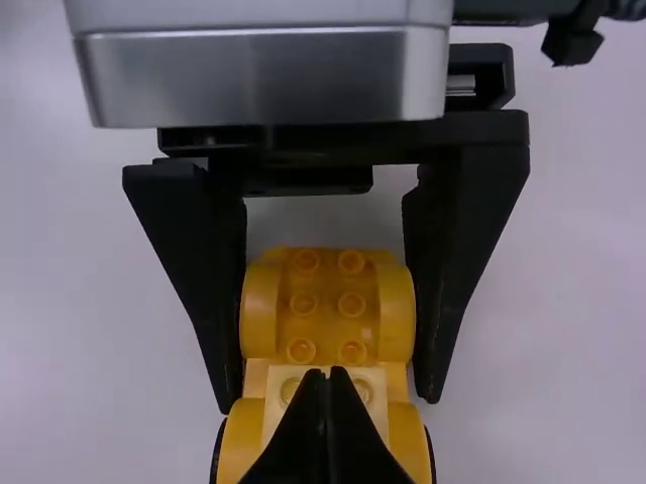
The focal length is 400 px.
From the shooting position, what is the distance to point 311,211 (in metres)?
0.179

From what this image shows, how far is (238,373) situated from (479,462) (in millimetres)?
83

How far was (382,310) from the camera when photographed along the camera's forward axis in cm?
11.5

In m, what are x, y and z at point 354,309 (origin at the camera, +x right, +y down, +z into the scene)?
(0.009, 0.019, 0.120)

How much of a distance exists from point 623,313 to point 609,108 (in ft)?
0.416

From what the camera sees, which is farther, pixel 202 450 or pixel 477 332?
pixel 477 332

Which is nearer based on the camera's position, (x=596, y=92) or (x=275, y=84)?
(x=275, y=84)

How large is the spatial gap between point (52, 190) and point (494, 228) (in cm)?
19.1

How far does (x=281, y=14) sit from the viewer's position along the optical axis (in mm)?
61

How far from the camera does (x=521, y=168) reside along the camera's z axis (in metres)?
0.099

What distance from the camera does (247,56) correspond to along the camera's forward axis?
2.43 inches

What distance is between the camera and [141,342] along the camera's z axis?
5.80 inches

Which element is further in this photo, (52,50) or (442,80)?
(52,50)

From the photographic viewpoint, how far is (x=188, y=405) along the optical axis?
0.446 feet

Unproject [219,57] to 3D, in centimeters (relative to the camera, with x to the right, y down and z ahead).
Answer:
(-1.6, -3.0, 6.1)

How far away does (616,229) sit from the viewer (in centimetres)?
17.6

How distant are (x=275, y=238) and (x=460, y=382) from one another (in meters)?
0.093
